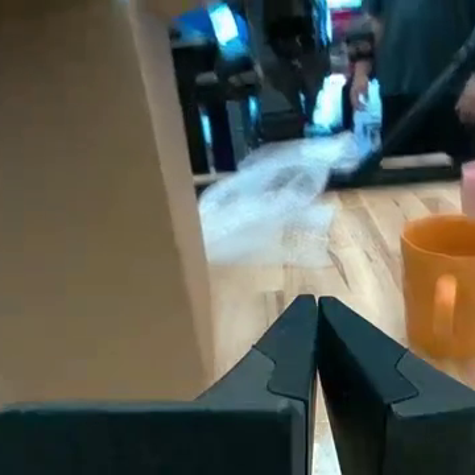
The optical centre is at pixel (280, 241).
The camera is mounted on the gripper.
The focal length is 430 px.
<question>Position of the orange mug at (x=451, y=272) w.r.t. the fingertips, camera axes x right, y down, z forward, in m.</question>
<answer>(0.112, 0.003, 0.195)</answer>
